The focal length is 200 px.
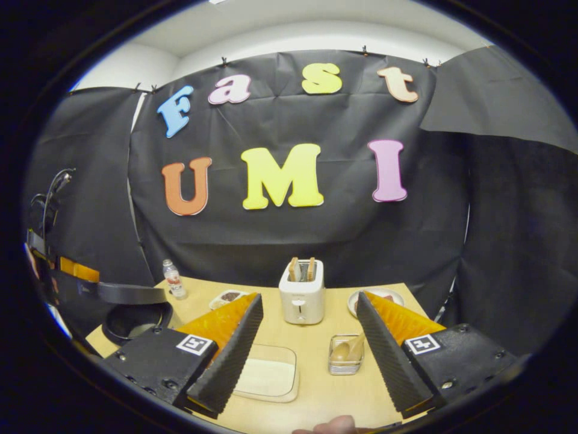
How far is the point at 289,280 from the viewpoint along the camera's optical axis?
0.573 m

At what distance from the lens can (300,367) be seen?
339 mm

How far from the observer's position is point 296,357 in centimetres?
37.9

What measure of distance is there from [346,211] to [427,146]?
58.3 centimetres

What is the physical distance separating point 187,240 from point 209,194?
293mm

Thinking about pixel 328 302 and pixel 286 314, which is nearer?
pixel 286 314

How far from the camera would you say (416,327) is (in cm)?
7.2

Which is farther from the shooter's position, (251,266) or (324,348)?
(251,266)

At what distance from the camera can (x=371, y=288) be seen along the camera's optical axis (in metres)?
0.635

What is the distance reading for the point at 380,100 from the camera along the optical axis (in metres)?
0.743

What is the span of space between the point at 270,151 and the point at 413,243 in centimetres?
83.8

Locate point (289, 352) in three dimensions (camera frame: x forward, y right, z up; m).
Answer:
(0.397, -0.009, -0.409)

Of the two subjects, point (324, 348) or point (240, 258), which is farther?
point (240, 258)

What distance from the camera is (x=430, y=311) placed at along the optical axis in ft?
2.565

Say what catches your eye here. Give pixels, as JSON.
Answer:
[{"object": "shallow pale rice tray", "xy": [267, 375]}]

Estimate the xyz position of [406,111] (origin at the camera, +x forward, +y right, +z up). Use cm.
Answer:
(72.9, 58.9, 63.1)

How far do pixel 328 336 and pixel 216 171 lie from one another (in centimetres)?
88.3

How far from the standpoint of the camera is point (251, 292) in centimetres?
74.6
